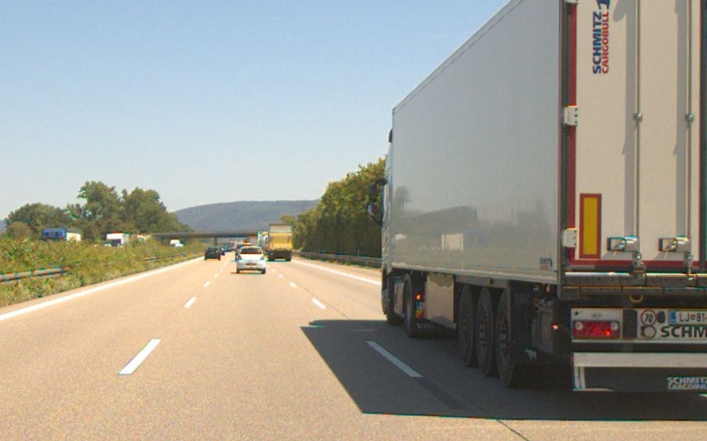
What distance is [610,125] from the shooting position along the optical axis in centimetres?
1072

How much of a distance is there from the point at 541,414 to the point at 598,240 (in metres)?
1.74

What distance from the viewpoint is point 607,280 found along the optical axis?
36.1 ft

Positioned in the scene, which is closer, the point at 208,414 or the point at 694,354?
the point at 208,414

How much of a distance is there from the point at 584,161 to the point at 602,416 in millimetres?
2353

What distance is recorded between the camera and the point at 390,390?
47.0ft

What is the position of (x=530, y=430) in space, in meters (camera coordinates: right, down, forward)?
(1.50, 1.71, 11.51)

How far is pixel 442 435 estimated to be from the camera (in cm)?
1098

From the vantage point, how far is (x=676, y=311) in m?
14.8

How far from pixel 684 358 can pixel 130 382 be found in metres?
6.01

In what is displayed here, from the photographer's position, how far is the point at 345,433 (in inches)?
434

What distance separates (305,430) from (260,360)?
6926 millimetres

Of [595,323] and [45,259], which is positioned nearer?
[595,323]

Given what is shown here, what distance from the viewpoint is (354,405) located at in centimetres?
1295

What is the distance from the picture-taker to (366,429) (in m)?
11.3

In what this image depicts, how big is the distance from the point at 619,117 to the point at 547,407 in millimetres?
3148

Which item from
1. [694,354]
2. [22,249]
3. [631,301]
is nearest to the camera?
[631,301]

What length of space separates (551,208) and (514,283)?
1914 mm

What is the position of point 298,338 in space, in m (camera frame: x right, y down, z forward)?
(-0.93, 1.89, 22.51)

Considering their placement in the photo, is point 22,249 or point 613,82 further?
point 22,249

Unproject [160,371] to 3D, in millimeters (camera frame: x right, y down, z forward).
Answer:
(-2375, 1772, 16348)

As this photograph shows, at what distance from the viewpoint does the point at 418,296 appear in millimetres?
22428

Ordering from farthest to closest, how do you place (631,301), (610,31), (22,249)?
1. (22,249)
2. (631,301)
3. (610,31)
